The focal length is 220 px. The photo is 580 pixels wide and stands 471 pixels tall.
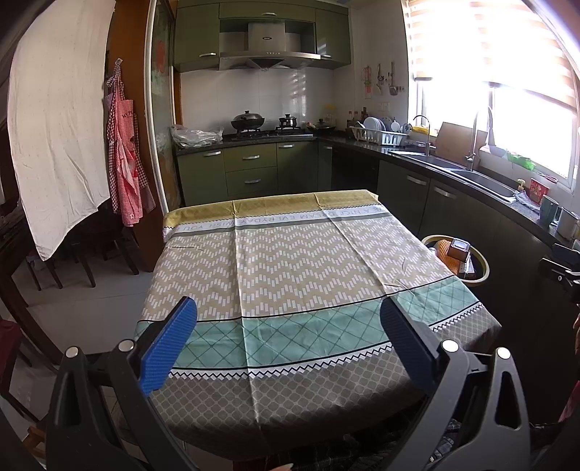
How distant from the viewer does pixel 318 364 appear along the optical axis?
240 mm

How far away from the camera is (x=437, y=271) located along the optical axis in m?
0.371

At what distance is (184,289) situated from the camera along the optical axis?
357mm

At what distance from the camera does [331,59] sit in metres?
1.654

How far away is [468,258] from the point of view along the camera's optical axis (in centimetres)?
45.2

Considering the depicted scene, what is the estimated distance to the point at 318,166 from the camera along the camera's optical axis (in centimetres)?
199.4

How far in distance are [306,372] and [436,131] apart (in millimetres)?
1757

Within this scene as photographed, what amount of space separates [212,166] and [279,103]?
103.2 cm

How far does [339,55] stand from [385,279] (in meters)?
2.317

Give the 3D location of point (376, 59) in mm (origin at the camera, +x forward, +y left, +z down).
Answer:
(1447, -816, -1637)

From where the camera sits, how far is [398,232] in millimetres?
510

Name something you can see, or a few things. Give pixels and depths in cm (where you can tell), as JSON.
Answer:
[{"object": "white sheet", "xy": [58, 127]}, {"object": "bin", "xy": [482, 268]}, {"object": "patterned tablecloth", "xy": [290, 261], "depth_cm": 42.5}, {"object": "red apron", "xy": [125, 159], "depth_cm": 98.0}]

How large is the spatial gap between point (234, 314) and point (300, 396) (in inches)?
6.20

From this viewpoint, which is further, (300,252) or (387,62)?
(387,62)

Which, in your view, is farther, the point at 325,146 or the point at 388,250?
the point at 325,146

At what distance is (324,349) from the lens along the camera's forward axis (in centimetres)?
25.8

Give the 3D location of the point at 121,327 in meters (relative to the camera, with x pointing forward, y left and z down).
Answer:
(1.005, 1.019, 0.554)

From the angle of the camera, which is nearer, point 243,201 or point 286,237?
point 286,237
